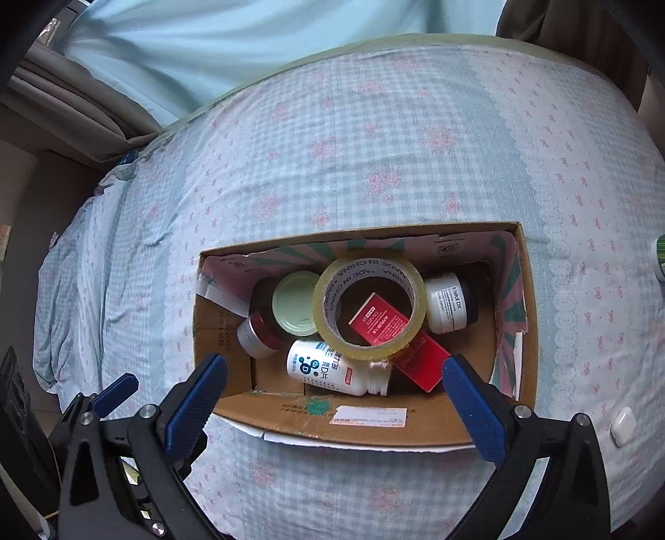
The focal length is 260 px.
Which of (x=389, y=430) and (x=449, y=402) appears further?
(x=449, y=402)

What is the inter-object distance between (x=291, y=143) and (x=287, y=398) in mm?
359

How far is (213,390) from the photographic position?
93 mm

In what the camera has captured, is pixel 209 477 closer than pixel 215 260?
No

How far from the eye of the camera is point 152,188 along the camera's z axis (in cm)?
50.1

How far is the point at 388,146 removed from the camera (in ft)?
0.972

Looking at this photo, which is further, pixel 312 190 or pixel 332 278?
pixel 312 190

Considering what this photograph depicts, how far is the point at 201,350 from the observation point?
24.0 centimetres

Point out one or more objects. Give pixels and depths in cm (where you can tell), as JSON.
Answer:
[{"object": "red carton", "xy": [412, 349]}, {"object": "open cardboard box", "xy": [220, 332], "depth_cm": 26.8}, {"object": "yellow tape roll", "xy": [328, 303], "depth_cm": 21.9}, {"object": "pale green lid", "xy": [297, 303], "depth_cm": 26.0}, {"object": "white-and-black jar", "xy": [451, 301], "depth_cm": 19.8}, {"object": "silver-and-red jar", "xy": [260, 334], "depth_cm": 26.0}]

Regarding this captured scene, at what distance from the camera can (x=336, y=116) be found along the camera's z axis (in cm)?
33.4

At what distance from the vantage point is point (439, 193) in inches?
10.41

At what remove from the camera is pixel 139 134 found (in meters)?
0.639

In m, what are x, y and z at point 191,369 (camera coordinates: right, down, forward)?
(-0.228, 0.136, 0.350)

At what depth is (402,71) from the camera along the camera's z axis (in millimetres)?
306

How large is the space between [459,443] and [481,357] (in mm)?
111

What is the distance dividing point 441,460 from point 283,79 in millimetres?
687

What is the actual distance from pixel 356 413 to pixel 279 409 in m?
0.076

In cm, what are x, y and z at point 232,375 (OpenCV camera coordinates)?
(-11.8, 10.6, 27.2)
